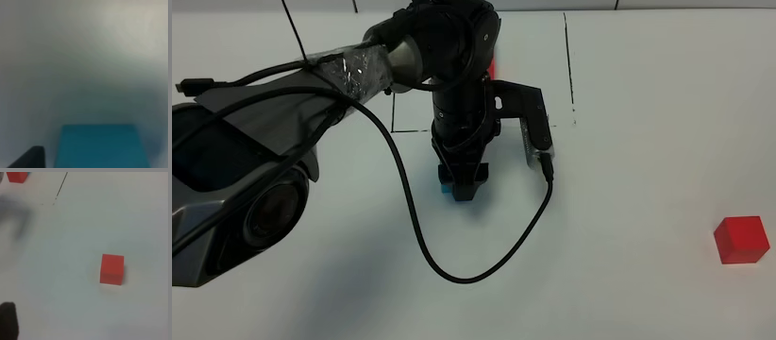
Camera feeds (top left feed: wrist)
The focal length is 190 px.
> Estimate the straight-line distance from the gripper tips to the blue block at 101,156.
roughly 1.9 centimeters
